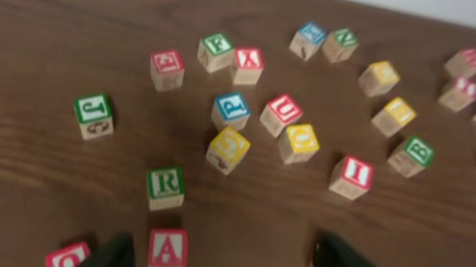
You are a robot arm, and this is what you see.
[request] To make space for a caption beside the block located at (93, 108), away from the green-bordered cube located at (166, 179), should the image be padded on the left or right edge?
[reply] Left
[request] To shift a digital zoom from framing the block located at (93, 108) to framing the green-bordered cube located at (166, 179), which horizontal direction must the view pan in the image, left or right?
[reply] Right
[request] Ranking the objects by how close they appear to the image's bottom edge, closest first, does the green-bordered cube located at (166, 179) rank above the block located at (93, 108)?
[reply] Yes
